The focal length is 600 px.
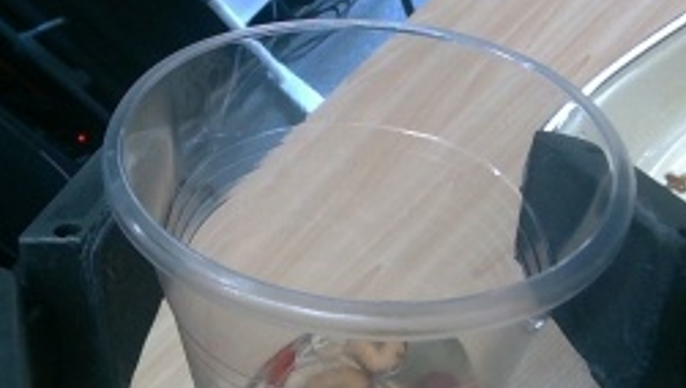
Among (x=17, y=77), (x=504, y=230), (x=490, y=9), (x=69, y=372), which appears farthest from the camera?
(x=17, y=77)

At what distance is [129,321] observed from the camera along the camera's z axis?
0.269 ft

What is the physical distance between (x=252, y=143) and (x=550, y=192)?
0.058 metres

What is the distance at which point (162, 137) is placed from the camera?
0.092m

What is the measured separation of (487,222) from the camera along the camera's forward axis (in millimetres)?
116

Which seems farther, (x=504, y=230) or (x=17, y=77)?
(x=17, y=77)

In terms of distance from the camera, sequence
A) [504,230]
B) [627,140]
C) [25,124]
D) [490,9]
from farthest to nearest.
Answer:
[25,124]
[490,9]
[627,140]
[504,230]

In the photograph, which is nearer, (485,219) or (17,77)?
(485,219)

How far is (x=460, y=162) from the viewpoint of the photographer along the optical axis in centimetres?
11.9

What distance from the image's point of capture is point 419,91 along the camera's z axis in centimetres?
11.8

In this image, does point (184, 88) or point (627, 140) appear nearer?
point (184, 88)

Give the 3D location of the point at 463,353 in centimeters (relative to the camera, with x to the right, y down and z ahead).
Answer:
(1.3, 1.8, 6.9)

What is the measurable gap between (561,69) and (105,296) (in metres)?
0.351

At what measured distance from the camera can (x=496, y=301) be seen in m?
0.064

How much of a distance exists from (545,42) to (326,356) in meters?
0.374

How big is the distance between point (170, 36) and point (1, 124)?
88.0cm

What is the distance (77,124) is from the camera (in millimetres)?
1491

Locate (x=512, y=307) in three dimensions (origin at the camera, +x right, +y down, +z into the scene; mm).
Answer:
(18, 12, 64)

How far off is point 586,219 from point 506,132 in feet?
0.087

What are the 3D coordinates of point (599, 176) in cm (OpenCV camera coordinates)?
(3.5, -0.3, 8.5)

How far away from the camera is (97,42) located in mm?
1853

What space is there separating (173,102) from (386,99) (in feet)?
0.152

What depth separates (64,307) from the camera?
2.83 inches
